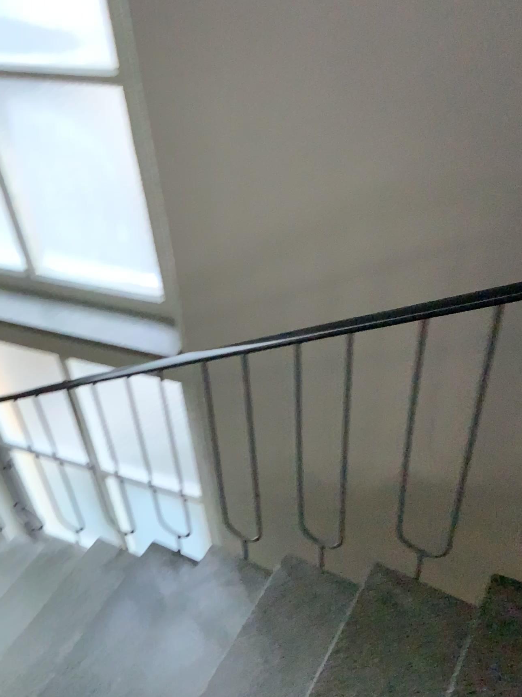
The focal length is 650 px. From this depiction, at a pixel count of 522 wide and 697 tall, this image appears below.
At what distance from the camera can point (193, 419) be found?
257 cm

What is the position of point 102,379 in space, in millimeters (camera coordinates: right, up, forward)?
(-565, -111, 2316)

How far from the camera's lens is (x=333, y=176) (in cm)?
166

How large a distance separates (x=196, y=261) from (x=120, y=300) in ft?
2.24

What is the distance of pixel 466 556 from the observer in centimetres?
237

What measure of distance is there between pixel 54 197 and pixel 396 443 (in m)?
1.53

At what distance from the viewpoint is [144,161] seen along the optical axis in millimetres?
1948

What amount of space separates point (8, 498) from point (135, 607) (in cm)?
180

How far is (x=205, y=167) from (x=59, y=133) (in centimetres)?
73

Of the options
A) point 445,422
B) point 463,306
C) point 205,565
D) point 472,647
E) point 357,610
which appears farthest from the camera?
point 205,565

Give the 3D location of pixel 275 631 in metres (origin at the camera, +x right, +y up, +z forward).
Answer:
(0.04, -0.82, 1.90)

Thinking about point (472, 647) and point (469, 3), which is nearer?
point (469, 3)

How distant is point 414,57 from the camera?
4.59 feet

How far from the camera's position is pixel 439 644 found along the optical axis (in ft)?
5.40

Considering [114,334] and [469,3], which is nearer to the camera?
[469,3]

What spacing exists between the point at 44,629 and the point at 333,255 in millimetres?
1839

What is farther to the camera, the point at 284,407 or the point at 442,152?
the point at 284,407

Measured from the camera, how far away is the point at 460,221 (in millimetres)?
1603

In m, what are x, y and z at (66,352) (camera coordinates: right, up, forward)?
(-0.82, -0.02, 2.74)

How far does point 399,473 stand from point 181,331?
35.8 inches

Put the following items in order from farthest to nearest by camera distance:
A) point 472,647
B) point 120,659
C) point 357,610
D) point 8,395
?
point 8,395, point 120,659, point 357,610, point 472,647

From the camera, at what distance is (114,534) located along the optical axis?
9.68 feet

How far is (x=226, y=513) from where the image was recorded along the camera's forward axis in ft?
8.88
